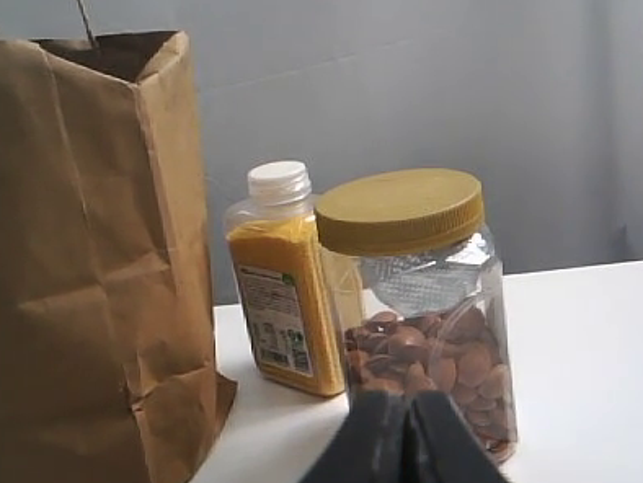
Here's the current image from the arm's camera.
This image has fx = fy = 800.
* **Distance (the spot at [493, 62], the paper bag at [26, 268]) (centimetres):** 57.3
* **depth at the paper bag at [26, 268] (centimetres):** 43.4
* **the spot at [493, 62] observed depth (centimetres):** 85.2
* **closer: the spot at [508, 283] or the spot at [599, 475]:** spot at [599, 475]
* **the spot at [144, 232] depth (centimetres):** 45.6
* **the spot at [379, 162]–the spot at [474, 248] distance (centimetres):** 50.8
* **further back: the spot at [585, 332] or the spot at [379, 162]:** spot at [379, 162]
